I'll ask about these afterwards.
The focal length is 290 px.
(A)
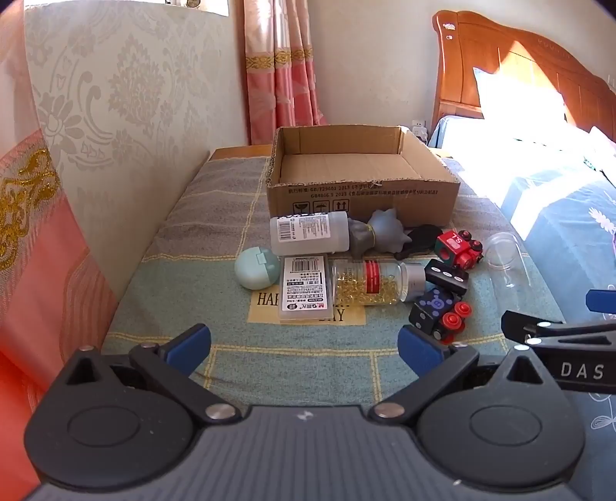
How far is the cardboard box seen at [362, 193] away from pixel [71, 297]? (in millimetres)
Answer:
347
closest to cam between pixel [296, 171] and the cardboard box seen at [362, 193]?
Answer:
cardboard box seen at [362, 193]
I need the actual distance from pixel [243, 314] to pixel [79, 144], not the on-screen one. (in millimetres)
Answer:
263
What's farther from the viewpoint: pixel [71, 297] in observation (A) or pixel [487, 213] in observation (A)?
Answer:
pixel [487, 213] in observation (A)
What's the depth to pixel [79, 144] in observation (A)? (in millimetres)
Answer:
217
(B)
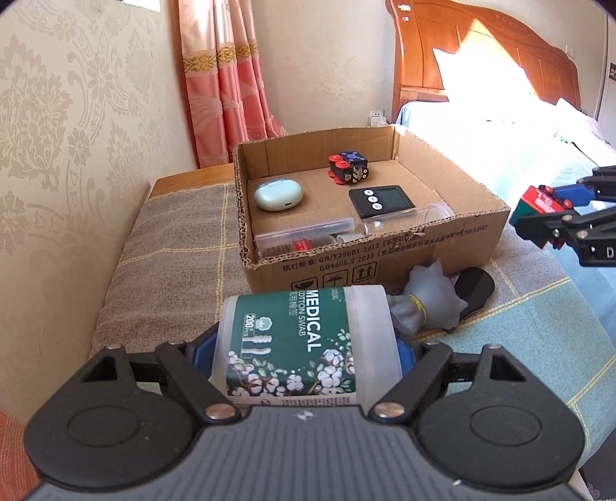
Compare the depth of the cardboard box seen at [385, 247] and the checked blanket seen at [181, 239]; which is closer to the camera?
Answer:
cardboard box
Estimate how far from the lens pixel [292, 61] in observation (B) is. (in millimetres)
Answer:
1153
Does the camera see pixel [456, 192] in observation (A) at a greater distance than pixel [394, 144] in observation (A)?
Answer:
no
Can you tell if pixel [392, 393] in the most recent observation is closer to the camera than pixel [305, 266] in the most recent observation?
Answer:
yes
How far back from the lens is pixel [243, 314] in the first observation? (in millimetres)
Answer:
296
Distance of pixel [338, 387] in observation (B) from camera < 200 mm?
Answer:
yes
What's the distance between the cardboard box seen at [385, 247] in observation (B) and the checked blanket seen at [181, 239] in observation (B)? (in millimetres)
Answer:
240
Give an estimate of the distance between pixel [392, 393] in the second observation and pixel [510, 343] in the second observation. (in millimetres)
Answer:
226
